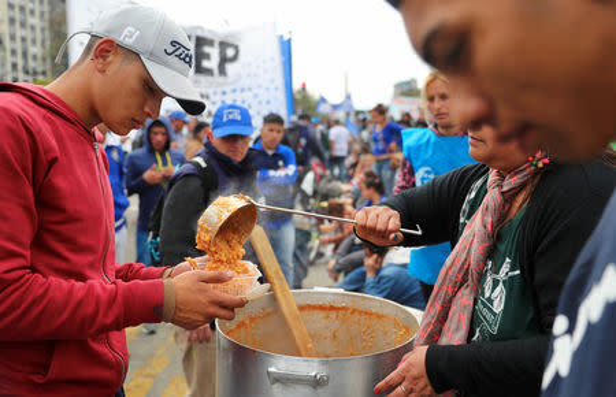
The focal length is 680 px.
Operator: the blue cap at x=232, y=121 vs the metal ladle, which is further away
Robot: blue cap
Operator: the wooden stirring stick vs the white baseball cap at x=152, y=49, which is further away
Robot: wooden stirring stick
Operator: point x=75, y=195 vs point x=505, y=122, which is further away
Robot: point x=75, y=195
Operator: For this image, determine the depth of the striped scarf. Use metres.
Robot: 1.57
